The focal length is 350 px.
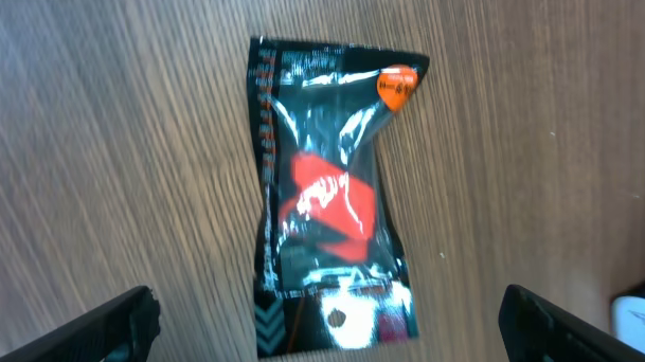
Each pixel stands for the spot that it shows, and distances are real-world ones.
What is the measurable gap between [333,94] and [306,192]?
0.043 meters

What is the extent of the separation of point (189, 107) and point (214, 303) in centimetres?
9.2

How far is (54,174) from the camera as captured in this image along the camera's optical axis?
13.9cm

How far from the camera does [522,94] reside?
19.2 cm

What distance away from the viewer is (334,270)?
162mm

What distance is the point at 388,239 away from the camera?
170 millimetres

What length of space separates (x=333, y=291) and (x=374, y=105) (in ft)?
0.292

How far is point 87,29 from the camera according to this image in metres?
0.133

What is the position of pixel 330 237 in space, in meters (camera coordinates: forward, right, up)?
(0.157, 0.004, -0.026)

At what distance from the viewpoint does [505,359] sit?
226mm

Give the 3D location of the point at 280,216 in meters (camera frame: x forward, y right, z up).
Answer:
(0.152, -0.019, -0.016)

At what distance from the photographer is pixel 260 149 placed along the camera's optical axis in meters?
0.151

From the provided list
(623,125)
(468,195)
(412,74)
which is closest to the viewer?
(412,74)

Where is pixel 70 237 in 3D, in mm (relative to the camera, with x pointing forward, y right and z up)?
(144, -105, -24)

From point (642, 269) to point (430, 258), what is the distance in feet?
0.604

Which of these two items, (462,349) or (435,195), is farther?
(462,349)

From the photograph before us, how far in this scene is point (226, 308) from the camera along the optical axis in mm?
168

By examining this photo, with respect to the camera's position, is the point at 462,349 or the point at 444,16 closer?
the point at 444,16

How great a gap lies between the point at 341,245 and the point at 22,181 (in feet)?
0.434

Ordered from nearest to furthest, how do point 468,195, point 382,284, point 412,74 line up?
point 412,74 → point 382,284 → point 468,195

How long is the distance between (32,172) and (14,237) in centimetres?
2.8

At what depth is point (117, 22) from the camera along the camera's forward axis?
0.444 feet

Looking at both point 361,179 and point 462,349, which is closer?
point 361,179
